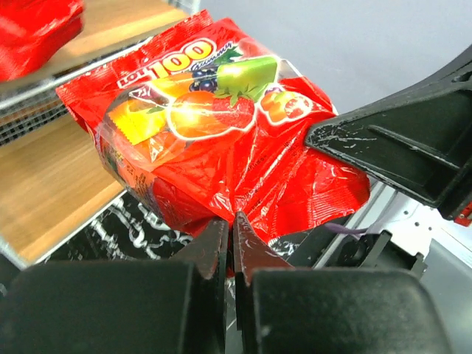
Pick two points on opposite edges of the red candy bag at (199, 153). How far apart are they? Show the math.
Actual size: about 12.4 cm
Edges: (130, 190), (319, 89)
Apparent size = sqrt((319 - 130)^2 + (190 - 89)^2) = 214 px
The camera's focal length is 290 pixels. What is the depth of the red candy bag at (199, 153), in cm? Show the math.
Depth = focal length * actual size / apparent size = 290 * 12.4 / 214 = 16.8 cm
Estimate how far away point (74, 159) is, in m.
0.469
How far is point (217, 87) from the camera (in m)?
0.167
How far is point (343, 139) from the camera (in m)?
0.160
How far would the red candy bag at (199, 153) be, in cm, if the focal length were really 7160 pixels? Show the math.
Depth = focal length * actual size / apparent size = 7160 * 12.4 / 214 = 414.9 cm
